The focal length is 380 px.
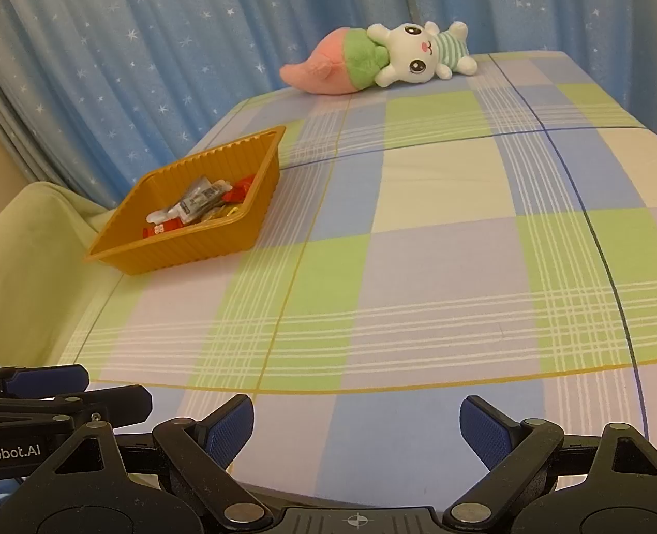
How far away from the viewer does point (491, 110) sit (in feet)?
1.670

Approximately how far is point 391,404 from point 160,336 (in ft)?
0.886

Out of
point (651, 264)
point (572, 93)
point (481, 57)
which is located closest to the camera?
point (651, 264)

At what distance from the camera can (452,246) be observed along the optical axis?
1.133ft

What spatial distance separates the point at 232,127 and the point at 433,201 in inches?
22.45

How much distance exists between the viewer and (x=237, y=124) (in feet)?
2.642

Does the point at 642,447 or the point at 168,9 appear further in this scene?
the point at 168,9

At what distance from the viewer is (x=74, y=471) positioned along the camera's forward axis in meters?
0.064

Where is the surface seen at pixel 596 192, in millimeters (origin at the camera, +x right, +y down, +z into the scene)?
(278, -87, 333)

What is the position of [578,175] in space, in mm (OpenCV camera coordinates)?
(275, -111, 360)

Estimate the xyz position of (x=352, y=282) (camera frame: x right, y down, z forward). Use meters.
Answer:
(0.022, 0.014, 0.354)

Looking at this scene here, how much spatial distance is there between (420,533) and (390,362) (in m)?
0.238

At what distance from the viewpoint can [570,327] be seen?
246 millimetres

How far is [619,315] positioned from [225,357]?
13.41 inches

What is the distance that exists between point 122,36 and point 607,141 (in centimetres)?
116.3

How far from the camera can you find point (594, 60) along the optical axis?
2.365ft

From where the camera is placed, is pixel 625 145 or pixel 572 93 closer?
pixel 625 145

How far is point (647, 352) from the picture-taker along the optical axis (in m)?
0.205

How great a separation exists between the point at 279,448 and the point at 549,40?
954 mm

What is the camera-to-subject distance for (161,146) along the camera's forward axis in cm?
119.9

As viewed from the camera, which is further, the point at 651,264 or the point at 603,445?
the point at 651,264

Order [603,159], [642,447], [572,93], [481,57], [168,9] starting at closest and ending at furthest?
[642,447] < [603,159] < [572,93] < [481,57] < [168,9]

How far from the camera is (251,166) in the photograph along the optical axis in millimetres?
554
